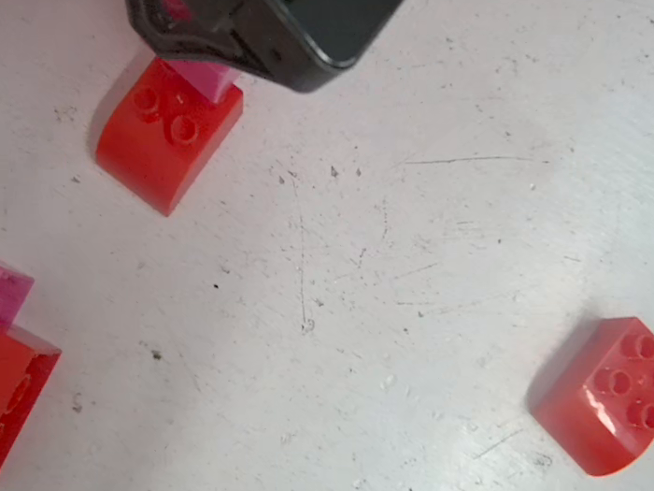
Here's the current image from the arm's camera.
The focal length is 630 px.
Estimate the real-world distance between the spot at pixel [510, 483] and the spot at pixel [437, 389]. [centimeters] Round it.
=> 4 cm.
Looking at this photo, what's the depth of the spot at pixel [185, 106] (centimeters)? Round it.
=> 21 cm.
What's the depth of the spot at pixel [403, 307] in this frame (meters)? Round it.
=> 0.24 m.
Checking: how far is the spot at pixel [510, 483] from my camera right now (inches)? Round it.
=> 9 in.
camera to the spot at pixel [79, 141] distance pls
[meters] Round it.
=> 0.23 m.
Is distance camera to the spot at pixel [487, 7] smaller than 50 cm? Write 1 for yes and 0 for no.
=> 1
